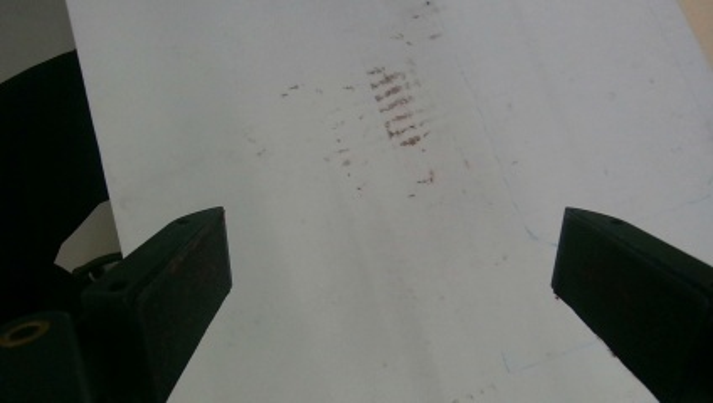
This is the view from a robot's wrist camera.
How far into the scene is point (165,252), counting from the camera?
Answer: 71 millimeters
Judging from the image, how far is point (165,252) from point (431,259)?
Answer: 233 millimeters
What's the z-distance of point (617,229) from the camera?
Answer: 80 millimeters
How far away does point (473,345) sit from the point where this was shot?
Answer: 271 millimeters
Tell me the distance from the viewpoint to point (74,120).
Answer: 352 millimeters
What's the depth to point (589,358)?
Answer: 272 millimeters
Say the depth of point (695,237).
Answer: 288 millimeters
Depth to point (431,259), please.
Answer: 280 millimeters
